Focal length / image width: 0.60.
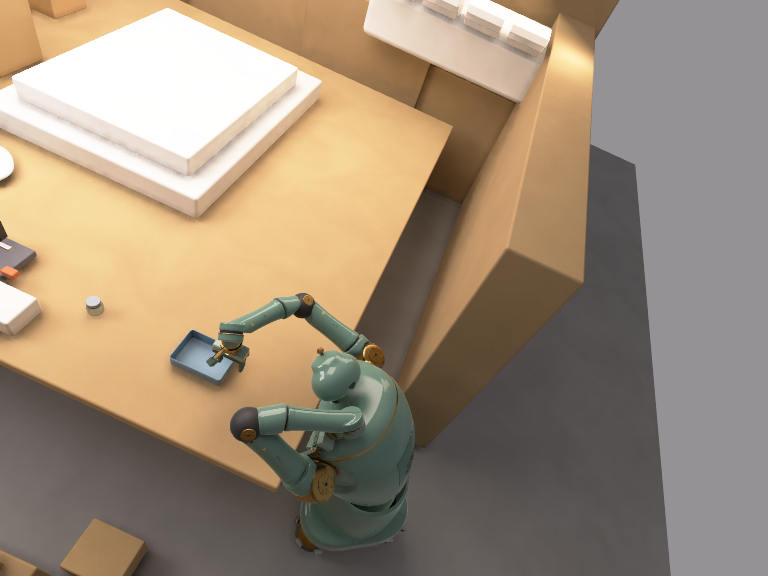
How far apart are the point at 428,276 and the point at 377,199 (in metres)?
0.915

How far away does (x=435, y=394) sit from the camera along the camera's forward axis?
213.3cm

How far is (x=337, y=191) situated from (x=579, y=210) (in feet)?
4.285

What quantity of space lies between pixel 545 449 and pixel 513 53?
236.8cm

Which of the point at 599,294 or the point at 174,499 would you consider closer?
the point at 174,499

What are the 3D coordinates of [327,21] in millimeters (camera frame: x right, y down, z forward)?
(-392, -1850, 3254)

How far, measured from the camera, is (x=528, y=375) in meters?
3.043

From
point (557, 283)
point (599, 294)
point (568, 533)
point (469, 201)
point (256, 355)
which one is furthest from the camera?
point (599, 294)

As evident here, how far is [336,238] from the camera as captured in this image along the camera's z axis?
2329 mm

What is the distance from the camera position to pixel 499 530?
7.783 ft

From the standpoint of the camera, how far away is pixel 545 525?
245.6 centimetres

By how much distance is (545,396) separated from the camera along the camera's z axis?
297.6cm

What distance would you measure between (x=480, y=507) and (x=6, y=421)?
225.2 centimetres

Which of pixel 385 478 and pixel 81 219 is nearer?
pixel 385 478

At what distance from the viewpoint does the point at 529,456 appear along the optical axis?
2.680 m

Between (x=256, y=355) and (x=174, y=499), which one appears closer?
(x=256, y=355)

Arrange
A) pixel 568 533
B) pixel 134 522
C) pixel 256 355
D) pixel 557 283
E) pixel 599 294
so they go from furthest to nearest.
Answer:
pixel 599 294 > pixel 568 533 > pixel 134 522 > pixel 256 355 > pixel 557 283

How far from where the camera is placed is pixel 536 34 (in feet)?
8.508

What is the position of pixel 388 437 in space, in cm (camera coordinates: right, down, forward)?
(1.4, 45.9, 144.0)

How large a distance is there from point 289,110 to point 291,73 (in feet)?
0.774

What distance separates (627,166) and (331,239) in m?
4.401

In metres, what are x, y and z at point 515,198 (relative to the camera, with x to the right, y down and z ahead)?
(0.468, -0.319, 1.670)

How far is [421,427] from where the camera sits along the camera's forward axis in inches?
93.64
